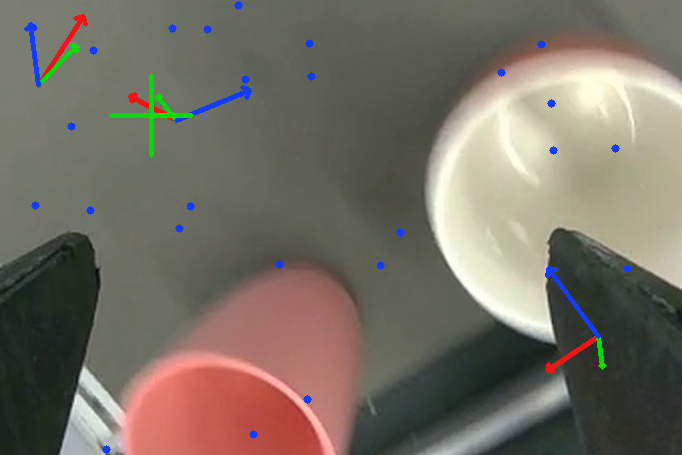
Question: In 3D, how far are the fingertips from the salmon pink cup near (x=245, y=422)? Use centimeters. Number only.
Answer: 20.9

